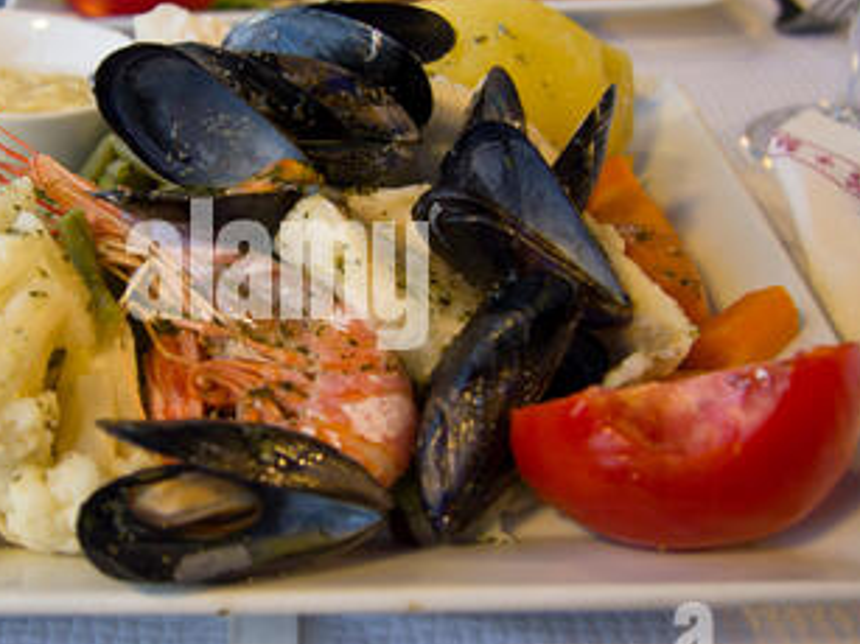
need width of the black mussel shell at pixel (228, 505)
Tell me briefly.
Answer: About 2.8 cm across.
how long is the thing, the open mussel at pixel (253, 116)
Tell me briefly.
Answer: It's 6.8 cm long.
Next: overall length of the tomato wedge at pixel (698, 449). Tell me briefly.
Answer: About 6.1 cm, I think.
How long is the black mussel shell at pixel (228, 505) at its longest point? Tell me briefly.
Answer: 5.3 cm.
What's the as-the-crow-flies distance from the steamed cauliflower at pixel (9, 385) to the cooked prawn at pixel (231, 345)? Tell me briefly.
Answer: It comes to 5.0 cm.
